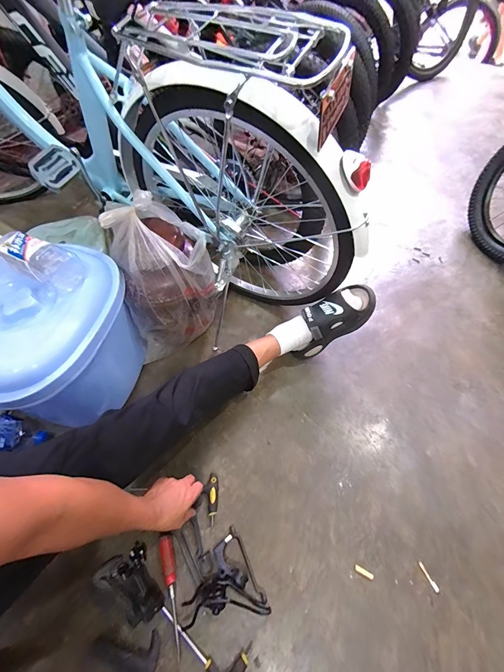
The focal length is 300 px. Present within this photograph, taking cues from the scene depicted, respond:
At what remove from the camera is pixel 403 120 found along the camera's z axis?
1761 mm

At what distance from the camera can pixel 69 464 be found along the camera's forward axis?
0.460 meters

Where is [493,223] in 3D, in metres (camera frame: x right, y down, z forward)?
(0.836, -0.391, 1.047)

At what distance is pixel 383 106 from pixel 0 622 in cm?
257.2

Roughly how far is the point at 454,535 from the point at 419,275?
2.514ft

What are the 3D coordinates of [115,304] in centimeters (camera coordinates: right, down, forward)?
(-27.6, -6.3, 61.1)

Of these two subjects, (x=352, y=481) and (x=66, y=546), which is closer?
(x=66, y=546)

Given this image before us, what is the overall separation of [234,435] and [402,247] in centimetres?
89.2

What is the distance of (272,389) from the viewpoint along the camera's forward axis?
0.821 meters

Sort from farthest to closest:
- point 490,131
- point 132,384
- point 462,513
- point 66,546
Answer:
1. point 490,131
2. point 132,384
3. point 462,513
4. point 66,546

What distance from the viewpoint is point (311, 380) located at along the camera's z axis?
2.723 ft

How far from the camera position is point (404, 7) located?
1.295 m

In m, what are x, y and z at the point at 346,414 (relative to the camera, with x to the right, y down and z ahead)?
(0.244, 0.202, 0.777)

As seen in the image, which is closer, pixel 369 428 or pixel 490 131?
pixel 369 428

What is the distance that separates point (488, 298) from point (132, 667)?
128.6 centimetres

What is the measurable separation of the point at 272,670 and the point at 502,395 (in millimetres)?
804

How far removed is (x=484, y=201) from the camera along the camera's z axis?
1.069 m

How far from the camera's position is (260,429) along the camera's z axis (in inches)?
30.12

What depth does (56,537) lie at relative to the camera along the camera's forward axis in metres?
0.344

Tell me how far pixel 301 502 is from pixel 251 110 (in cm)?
75.5

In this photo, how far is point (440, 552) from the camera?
24.18 inches

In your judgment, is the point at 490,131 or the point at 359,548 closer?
the point at 359,548

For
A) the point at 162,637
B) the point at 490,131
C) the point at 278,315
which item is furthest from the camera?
the point at 490,131
